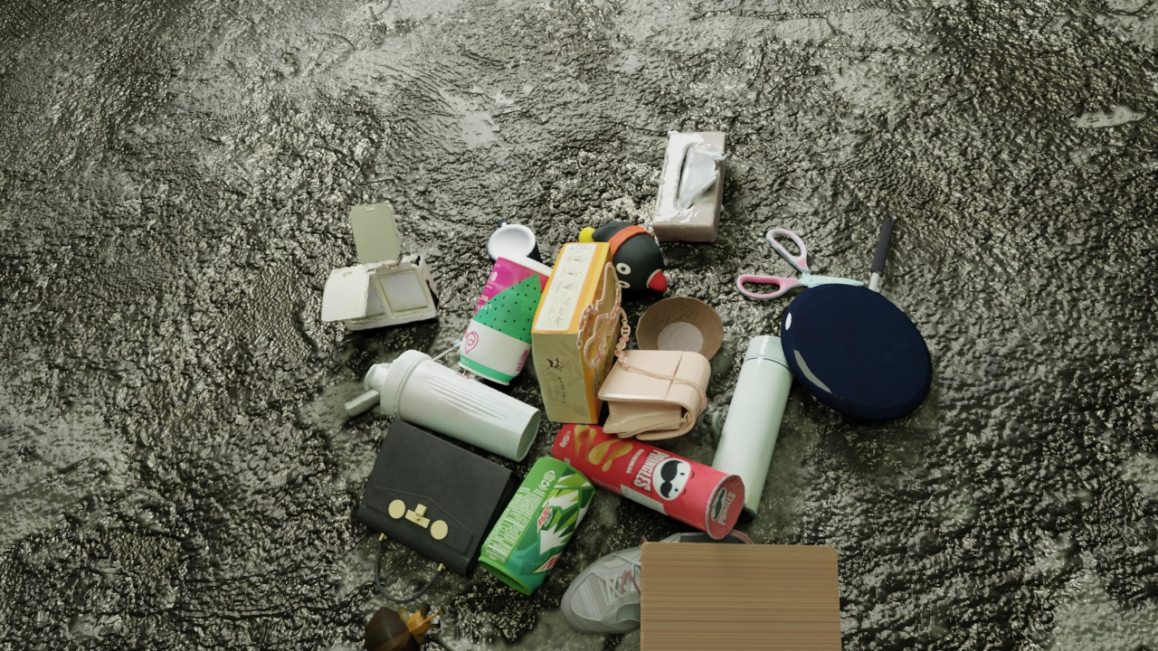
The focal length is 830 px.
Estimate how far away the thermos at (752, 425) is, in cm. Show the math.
Edge pixels: (784, 358), (745, 509)
Actual size across the line of sight ≈ 19.1 cm
Size in the image = √((784 − 745)² + (509 − 358)²) = 156 px
Depth = focal length × actual size ÷ size in the image = 830 × 19.1 ÷ 156 = 101.6 cm
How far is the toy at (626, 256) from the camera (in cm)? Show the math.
Edge pixels: (602, 226), (663, 292)
Actual size across the line of sight ≈ 12.7 cm
Size in the image = √((663 − 602)² + (292 − 226)²) = 90 px
Depth = focal length × actual size ÷ size in the image = 830 × 12.7 ÷ 90 = 117.1 cm
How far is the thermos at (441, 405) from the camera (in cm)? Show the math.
Edge pixels: (367, 371), (537, 431)
Actual size across the line of sight ≈ 23.4 cm
Size in the image = √((537 − 367)² + (431 − 371)²) = 180 px
Depth = focal length × actual size ÷ size in the image = 830 × 23.4 ÷ 180 = 107.9 cm
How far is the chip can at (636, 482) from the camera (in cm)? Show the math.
Edge pixels: (559, 430), (740, 514)
Actual size across the line of sight ≈ 23.2 cm
Size in the image = √((740 − 559)² + (514 − 430)²) = 200 px
Depth = focal length × actual size ÷ size in the image = 830 × 23.2 ÷ 200 = 96.3 cm
